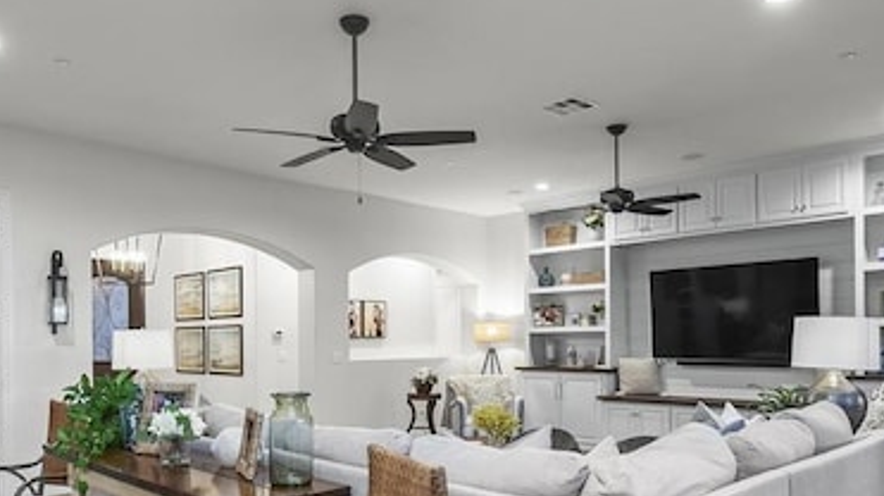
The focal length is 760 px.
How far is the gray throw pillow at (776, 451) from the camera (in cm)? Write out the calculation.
Endpoints: (733, 454), (812, 430)
True size ≈ 27.2 cm
Size in the image = √((812 - 733)² + (454 - 430)²) = 83 px
Distance from the camera = focal length · true size / size in the image = 760 · 27.2 / 83 = 249.1 cm
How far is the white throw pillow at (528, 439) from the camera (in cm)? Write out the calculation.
Endpoints: (507, 444), (551, 444)
True size ≈ 15.2 cm
Size in the image = 551 - 507 = 44 px
Distance from the camera = focal length · true size / size in the image = 760 · 15.2 / 44 = 262.5 cm
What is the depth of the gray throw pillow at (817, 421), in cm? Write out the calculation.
Endpoints: (773, 416), (854, 436)
True size ≈ 33.0 cm
Size in the image = √((854 - 773)² + (436 - 416)²) = 83 px
Distance from the camera = focal length · true size / size in the image = 760 · 33.0 / 83 = 302.2 cm
